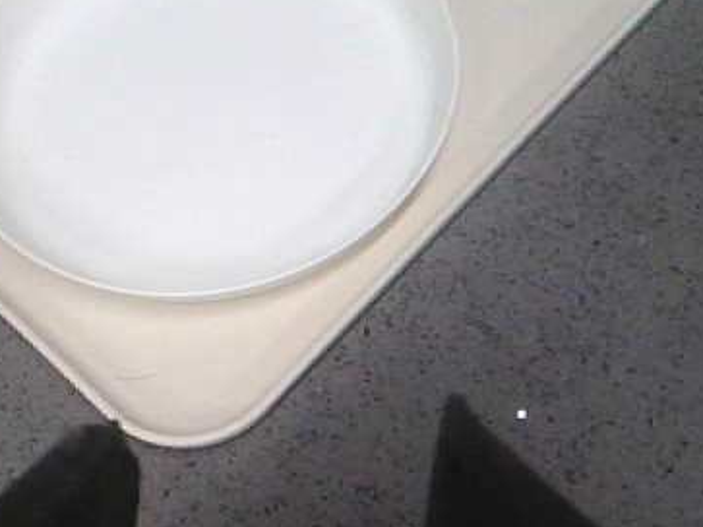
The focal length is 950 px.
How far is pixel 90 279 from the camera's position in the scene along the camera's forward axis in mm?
305

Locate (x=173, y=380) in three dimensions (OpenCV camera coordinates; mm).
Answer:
(-57, 38, 301)

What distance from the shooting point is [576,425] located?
29.2 centimetres

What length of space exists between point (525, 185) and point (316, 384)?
0.102 meters

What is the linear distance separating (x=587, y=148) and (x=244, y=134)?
121 millimetres

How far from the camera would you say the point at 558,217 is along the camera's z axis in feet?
1.073

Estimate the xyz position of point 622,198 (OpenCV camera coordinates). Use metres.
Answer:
(0.091, -0.022, 0.330)

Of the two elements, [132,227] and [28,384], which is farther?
[132,227]

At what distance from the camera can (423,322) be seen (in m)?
0.310

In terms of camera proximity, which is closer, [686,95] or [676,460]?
[676,460]

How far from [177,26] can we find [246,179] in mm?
80

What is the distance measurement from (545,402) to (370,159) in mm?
104

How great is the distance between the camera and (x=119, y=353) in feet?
1.004

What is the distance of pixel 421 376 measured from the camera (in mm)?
301

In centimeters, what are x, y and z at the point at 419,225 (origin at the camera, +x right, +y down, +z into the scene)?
(2.3, -1.3, 32.5)

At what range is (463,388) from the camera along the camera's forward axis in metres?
0.299

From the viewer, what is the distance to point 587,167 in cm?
33.6

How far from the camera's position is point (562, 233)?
0.324 metres

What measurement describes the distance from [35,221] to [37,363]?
0.170 feet

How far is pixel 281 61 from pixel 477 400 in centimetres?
15.1

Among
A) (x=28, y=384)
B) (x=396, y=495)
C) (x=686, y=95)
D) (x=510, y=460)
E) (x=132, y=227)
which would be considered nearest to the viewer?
(x=510, y=460)

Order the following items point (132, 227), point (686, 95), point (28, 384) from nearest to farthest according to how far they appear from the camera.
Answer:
point (28, 384) < point (132, 227) < point (686, 95)

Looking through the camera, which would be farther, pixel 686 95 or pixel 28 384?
pixel 686 95
